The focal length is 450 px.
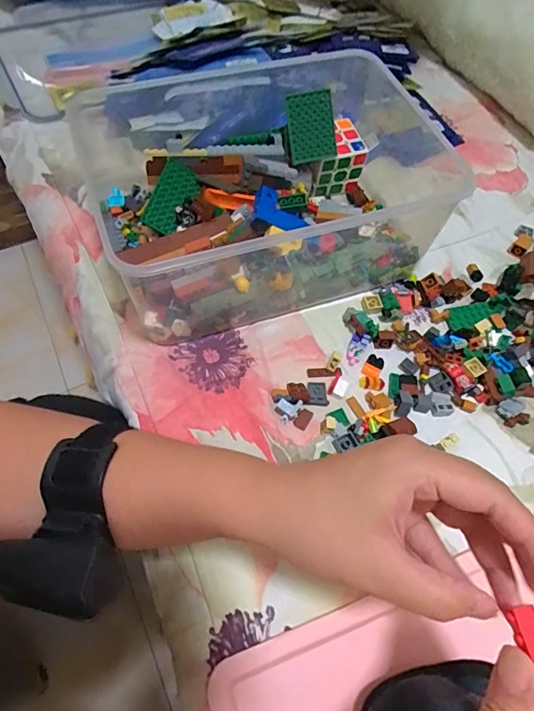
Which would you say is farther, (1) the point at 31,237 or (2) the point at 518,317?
(1) the point at 31,237

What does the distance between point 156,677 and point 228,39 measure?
3.070ft

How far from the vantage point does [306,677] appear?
0.990ft

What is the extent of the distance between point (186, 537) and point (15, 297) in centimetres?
96.0

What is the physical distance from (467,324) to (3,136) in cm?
62.1

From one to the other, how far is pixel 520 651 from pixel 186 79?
1.899 ft

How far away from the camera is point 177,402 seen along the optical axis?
1.251 feet

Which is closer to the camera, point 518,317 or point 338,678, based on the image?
point 338,678

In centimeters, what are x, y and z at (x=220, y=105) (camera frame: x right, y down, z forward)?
(-5.0, -27.3, 49.0)

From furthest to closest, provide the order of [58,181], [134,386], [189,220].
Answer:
[58,181]
[189,220]
[134,386]

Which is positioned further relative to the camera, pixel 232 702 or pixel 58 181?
pixel 58 181

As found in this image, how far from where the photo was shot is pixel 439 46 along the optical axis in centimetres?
64.3

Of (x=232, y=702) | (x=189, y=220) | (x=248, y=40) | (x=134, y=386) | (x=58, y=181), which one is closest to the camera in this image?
(x=232, y=702)

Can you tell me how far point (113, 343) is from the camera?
41.5cm

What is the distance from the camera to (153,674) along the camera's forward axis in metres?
0.68

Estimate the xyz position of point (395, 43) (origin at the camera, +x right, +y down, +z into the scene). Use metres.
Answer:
(0.169, -0.411, 0.593)

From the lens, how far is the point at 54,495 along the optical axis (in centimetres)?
25.0

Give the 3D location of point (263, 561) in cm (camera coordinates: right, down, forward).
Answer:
(-0.3, 15.1, 32.9)

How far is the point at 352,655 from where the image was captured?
0.31m

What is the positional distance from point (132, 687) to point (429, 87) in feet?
3.19

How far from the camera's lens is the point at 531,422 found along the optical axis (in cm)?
39.3

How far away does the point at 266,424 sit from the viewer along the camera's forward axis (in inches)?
14.96

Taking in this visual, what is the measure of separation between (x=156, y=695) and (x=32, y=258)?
35.58 inches
